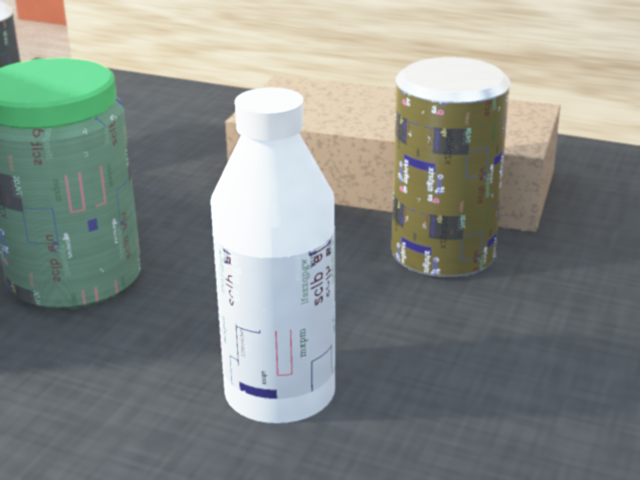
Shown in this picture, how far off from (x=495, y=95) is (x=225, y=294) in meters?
0.20

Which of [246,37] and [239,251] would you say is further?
[246,37]

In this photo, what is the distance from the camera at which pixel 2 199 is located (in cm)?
56.6

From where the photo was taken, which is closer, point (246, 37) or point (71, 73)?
point (71, 73)

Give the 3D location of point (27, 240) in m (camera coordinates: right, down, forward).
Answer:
(-0.165, 0.000, 0.571)

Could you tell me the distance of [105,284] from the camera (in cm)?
59.4

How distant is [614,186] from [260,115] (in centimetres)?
37.8

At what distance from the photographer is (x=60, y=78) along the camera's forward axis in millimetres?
566

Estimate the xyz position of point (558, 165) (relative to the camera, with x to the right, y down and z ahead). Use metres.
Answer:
(0.180, -0.056, 0.766)

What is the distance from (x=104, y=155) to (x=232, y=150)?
0.547 ft

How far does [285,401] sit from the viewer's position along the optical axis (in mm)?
500

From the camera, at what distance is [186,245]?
26.17 inches

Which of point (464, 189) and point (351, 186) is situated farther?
point (351, 186)

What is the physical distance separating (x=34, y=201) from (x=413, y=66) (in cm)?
23.2

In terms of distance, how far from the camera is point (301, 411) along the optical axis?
506mm

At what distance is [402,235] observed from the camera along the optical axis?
622mm

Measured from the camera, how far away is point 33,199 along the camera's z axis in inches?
21.92
